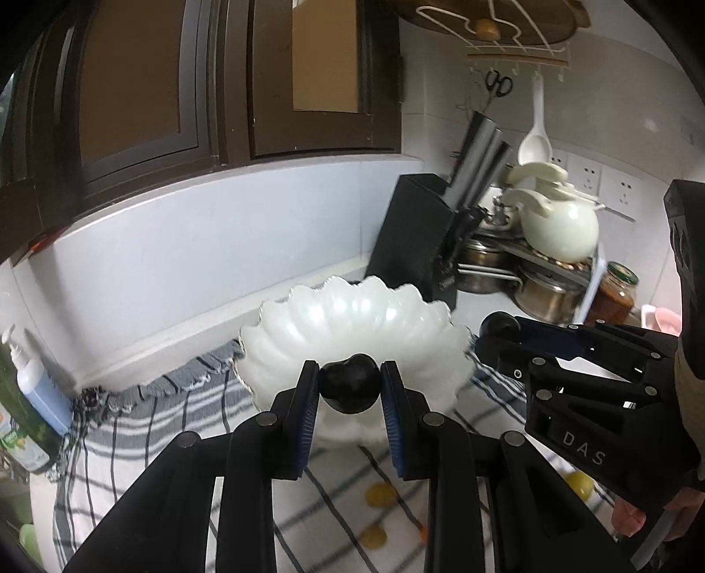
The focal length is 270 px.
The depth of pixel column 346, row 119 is 0.450 m.
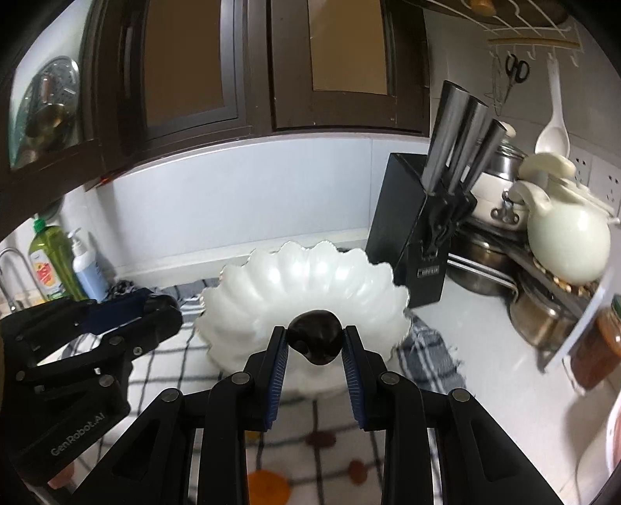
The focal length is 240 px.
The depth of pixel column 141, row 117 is 0.405 m.
